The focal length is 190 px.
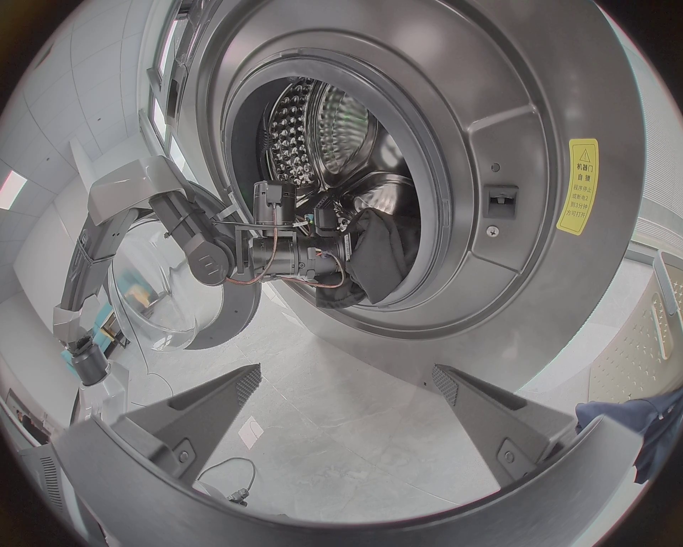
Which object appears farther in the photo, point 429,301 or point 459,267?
point 429,301

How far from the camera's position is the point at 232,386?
6.6 cm

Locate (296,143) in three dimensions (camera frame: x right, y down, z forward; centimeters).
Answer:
(-12.0, -34.4, 42.1)

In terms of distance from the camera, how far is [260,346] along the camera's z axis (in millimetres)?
703

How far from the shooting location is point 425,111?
79 mm

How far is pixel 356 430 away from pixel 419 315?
38.0 centimetres

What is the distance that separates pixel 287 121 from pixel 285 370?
2.431ft

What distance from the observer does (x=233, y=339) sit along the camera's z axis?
0.795 m

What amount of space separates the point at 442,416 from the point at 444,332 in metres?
0.310

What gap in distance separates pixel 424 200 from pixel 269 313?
87.0 cm

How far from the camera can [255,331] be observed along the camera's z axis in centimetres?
78.6

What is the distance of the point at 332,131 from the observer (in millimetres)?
401

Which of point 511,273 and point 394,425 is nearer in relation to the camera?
point 511,273

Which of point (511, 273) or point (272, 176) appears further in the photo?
point (272, 176)

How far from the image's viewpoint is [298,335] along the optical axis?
68.2 cm

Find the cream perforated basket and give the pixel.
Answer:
(645, 335)

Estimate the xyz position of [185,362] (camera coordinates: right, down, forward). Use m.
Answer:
(-0.880, 0.502, 0.778)

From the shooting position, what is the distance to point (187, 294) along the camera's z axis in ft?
0.908
